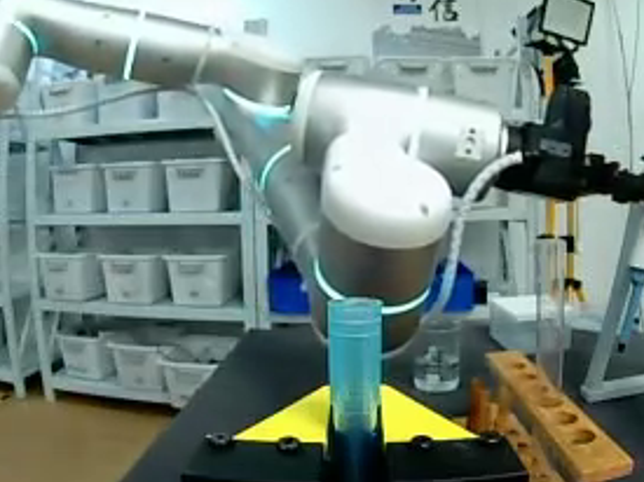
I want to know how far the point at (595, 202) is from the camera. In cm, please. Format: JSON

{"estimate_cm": 242}

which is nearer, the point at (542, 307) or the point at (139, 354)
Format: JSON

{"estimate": "point at (542, 307)"}

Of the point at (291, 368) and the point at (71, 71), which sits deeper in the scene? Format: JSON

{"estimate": "point at (71, 71)"}

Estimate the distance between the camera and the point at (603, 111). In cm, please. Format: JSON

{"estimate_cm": 240}

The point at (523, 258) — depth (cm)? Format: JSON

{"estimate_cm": 239}

